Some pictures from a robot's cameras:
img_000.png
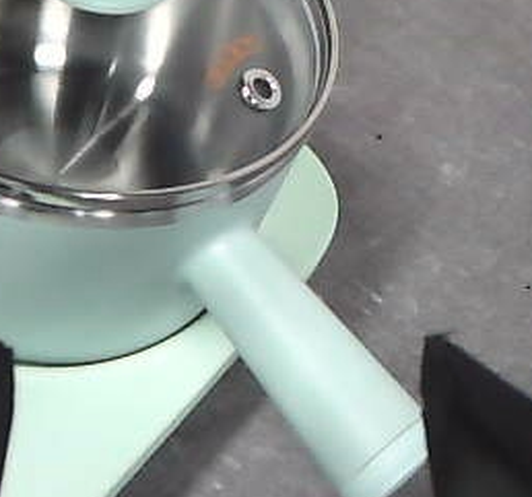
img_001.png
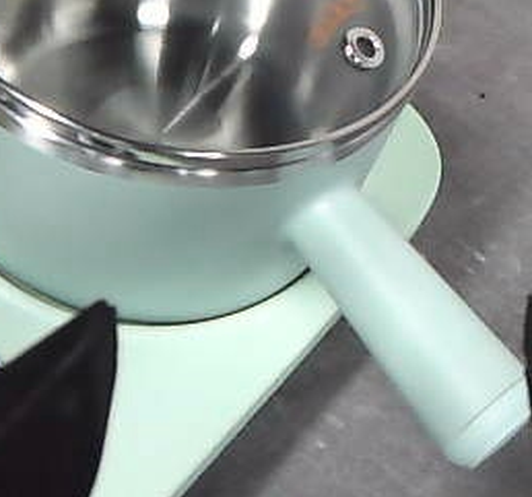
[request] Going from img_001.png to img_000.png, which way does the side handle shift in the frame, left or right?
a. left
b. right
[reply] a.
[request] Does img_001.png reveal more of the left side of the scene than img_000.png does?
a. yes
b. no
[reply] a.
